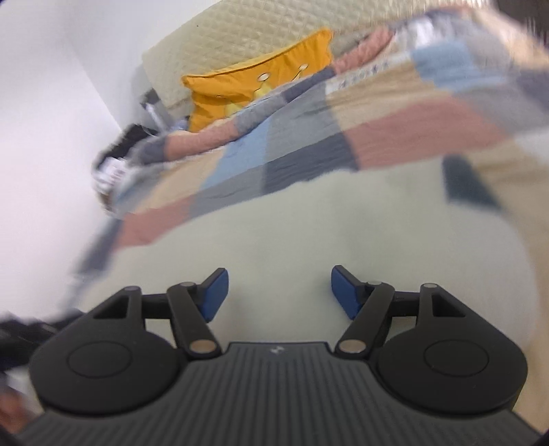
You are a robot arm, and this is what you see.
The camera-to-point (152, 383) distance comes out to 0.040 metres.
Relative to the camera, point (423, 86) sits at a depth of 0.440 metres.
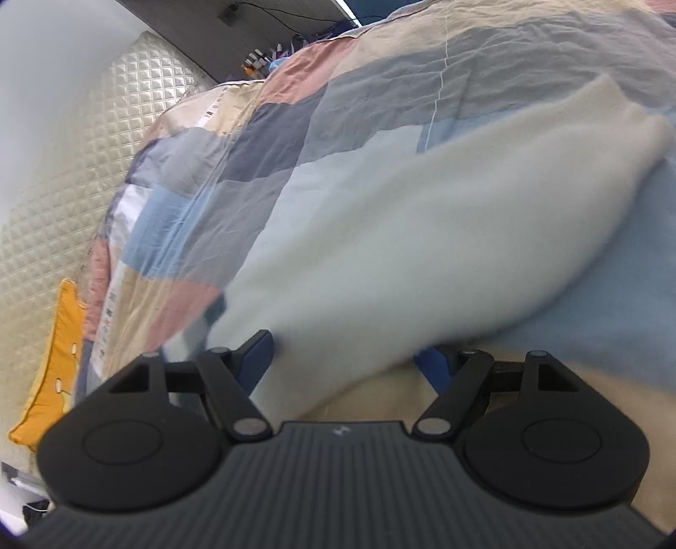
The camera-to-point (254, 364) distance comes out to 0.108 metres.
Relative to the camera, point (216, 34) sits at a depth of 1.048 metres.
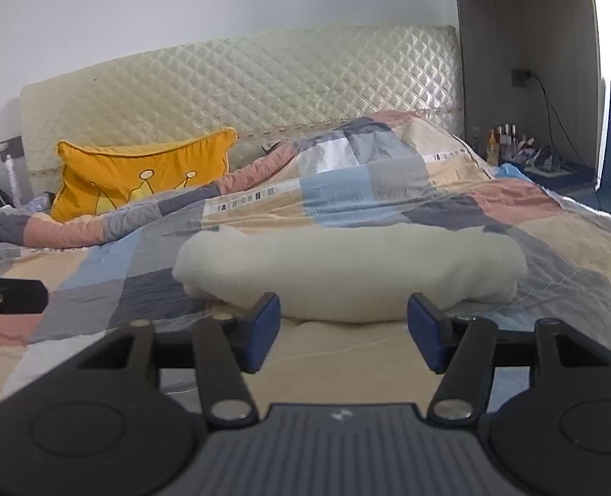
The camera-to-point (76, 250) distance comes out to 0.825 metres.
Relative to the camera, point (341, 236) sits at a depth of 0.517 metres.
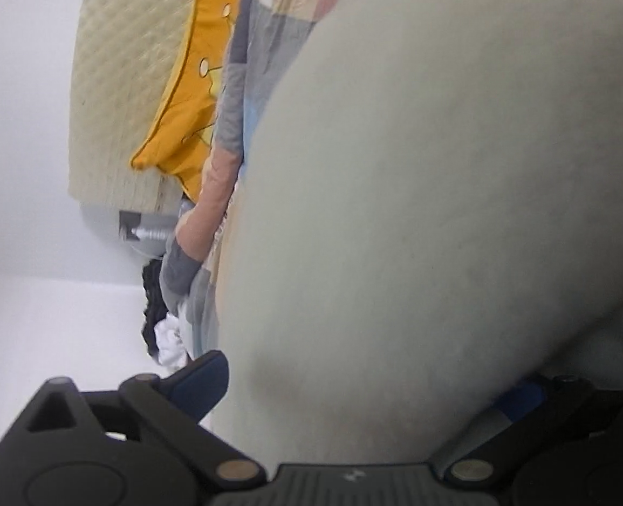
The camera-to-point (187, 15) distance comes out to 0.896 metres.
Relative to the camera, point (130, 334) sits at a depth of 1.476 metres.
